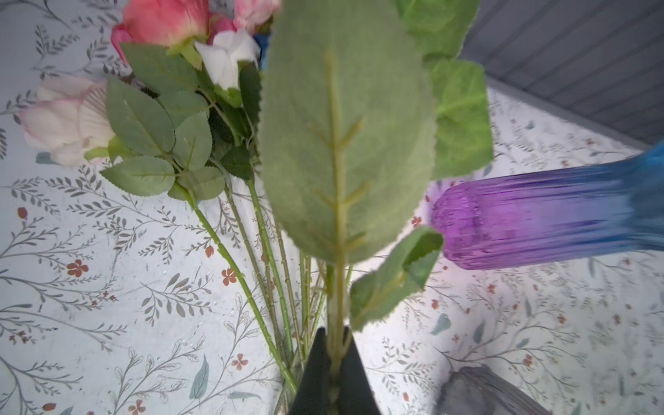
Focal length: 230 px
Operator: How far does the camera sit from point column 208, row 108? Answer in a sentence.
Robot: The distance from the camera to point column 208, row 108 comes out to 22.3 cm.
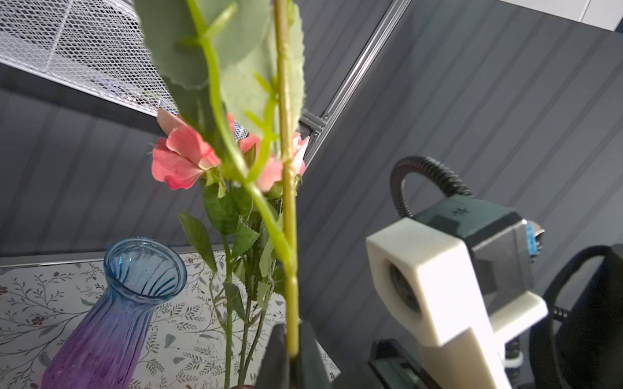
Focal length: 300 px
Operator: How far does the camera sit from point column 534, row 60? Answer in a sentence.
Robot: The distance from the camera to point column 534, row 60 comes out to 68.9 cm.
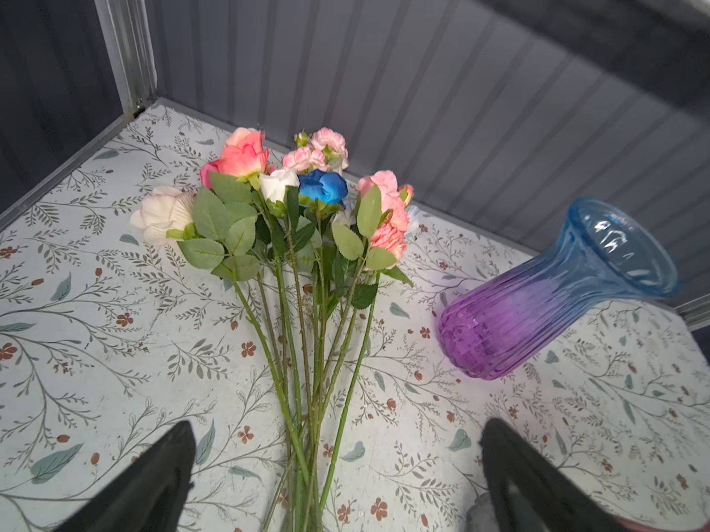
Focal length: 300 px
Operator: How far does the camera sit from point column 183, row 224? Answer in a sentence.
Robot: The distance from the camera to point column 183, row 224 comes out to 33.2 cm.
